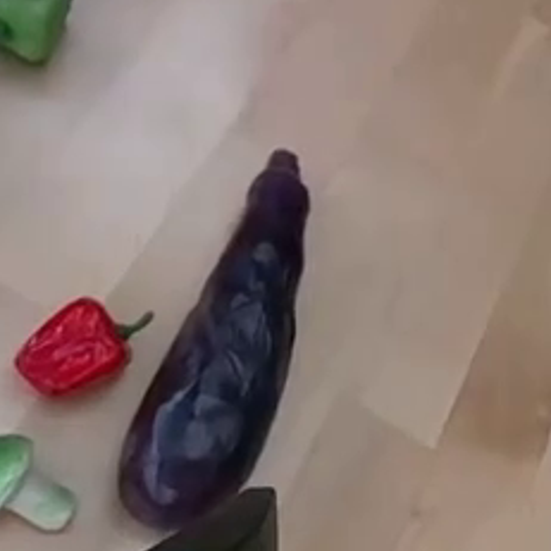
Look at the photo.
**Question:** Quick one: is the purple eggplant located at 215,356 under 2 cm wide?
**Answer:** Nope

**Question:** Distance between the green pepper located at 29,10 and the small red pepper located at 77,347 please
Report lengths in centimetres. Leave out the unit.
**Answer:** 13.2

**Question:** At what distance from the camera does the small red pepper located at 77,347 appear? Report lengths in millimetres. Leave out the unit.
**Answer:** 256

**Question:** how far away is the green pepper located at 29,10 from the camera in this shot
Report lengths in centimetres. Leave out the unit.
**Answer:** 28.3

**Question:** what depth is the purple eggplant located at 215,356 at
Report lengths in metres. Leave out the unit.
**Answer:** 0.258

